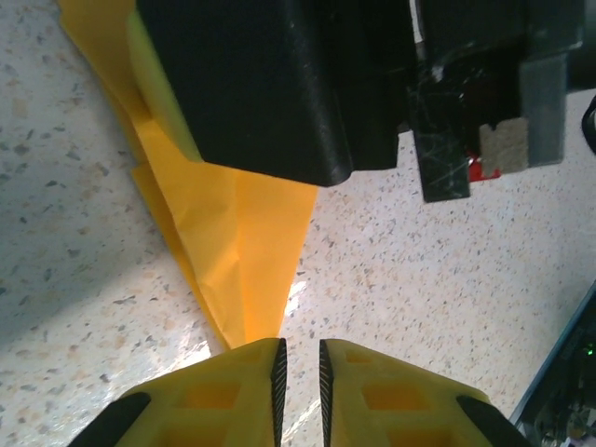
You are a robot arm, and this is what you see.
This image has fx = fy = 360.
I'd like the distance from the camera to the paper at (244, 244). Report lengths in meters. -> About 0.145 m.
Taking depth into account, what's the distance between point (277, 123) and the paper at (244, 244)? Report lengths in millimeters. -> Around 76 mm.
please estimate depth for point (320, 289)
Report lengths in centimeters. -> 17.0 cm.
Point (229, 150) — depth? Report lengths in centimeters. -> Close to 8.6 cm.
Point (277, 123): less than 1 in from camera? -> No.
